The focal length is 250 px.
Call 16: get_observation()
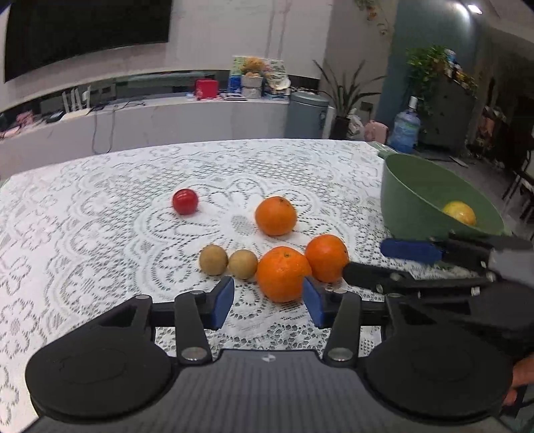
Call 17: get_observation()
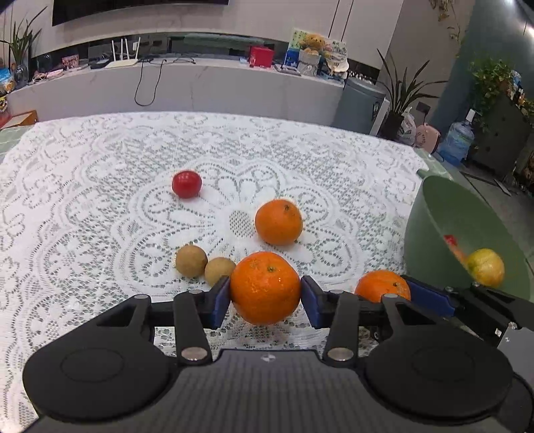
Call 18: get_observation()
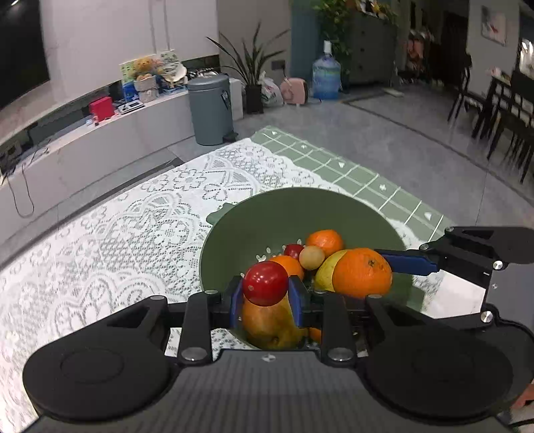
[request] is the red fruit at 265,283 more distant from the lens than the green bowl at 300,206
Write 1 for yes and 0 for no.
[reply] 0
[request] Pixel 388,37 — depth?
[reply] I'd estimate 221.3 centimeters.
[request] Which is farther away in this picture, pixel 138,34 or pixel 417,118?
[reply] Pixel 417,118 is the farther one.
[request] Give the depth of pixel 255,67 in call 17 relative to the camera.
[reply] 126.4 centimeters, roughly.
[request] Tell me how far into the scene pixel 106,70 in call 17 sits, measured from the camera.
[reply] It's roughly 101.3 centimeters from the lens.
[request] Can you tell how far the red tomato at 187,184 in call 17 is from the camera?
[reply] It's about 24.8 centimeters away.
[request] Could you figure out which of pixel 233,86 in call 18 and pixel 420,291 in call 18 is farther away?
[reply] Probably pixel 233,86 in call 18.
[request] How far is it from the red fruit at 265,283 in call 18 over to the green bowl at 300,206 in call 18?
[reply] Around 17.0 centimeters.
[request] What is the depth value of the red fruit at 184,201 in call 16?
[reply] 27.2 centimeters, roughly.
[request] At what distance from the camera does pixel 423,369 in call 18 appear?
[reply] I'd say 4.2 centimeters.
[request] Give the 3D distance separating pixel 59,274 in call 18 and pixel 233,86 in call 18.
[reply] Approximately 158.7 centimeters.
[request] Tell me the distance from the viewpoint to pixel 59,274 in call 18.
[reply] Looks like 28.8 centimeters.
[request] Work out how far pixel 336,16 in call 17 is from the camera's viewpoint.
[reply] Roughly 120.0 centimeters.
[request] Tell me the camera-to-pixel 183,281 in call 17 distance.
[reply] The depth is 19.5 centimeters.
